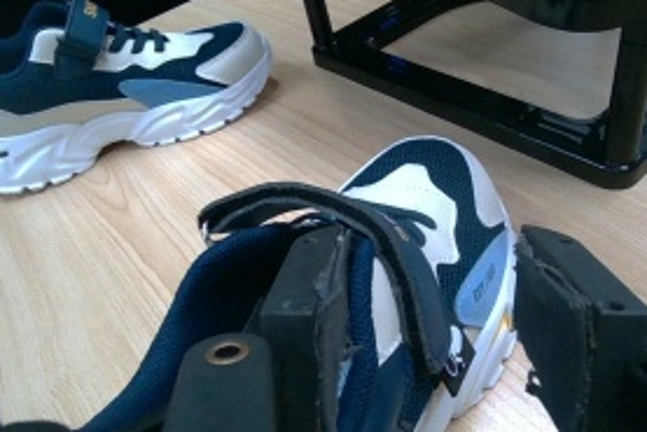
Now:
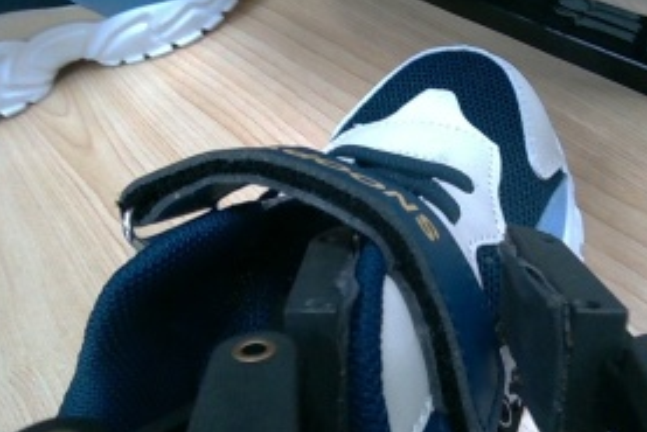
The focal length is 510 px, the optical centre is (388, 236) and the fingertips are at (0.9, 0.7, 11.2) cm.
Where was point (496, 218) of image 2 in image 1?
[452, 248]
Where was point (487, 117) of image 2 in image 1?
[448, 184]
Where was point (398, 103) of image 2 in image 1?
[384, 173]
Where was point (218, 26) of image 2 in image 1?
[238, 118]
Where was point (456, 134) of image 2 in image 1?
[426, 193]
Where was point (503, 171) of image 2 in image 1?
[458, 219]
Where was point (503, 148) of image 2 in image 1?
[459, 204]
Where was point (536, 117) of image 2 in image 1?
[484, 185]
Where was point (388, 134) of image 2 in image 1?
[377, 192]
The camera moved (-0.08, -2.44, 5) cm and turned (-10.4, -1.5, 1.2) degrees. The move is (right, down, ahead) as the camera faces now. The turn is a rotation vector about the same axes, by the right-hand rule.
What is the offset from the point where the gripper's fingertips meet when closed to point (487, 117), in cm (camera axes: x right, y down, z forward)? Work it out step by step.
Match in image 1: (448, 184)
Lens distortion: small
Corrected for the turn = (448, 184) rotated by (10.4, 1.5, -1.2) degrees = (462, 86)
Parallax in y = 86 − 117 = -31 px
Pixels from centre = 86 − 236 = -150 px
Depth = (focal length × move down − pixels from centre × move ahead) ÷ parallax = (510 × (-2.44) − (-150) × 5) ÷ (-31) = (-1244.4 − (-750)) ÷ (-31) = -494.4 ÷ (-31) = 15.9 cm
Right of the camera = (x − centre x) × depth ÷ focal length = (487 − 388) × 15.9 ÷ 510 = 3.1 cm
Down from the camera = (y − centre y) × depth ÷ focal length = (117 − 236) × 15.9 ÷ 510 = -3.7 cm
From the fingertips = (right, down, depth) − fingertips = (3.1, -3.7, 15.9) − (0.9, 0.7, 11.2) = (2.2, -4.4, 4.7) cm
Between the fingers? no
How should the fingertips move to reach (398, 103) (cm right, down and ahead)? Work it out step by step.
Match in image 1: (384, 173)
Lens distortion: small
Corrected for the turn = (384, 173) rotated by (10.4, 1.5, -1.2) degrees = (395, 76)
Parallax in y = 76 − 103 = -27 px
Pixels from centre = 76 − 236 = -160 px
Depth = (focal length × move down − pixels from centre × move ahead) ÷ parallax = (510 × (-2.44) − (-160) × 5) ÷ (-27) = (-1244.4 − (-800)) ÷ (-27) = -444.4 ÷ (-27) = 16.5 cm
Right of the camera = (x − centre x) × depth ÷ focal length = (398 − 388) × 16.5 ÷ 510 = 0.3 cm
Down from the camera = (y − centre y) × depth ÷ focal length = (103 − 236) × 16.5 ÷ 510 = -4.3 cm
From the fingertips = (right, down, depth) − fingertips = (0.3, -4.3, 16.5) − (0.9, 0.7, 11.2) = (-0.6, -5.0, 5.3) cm
Between the fingers? no
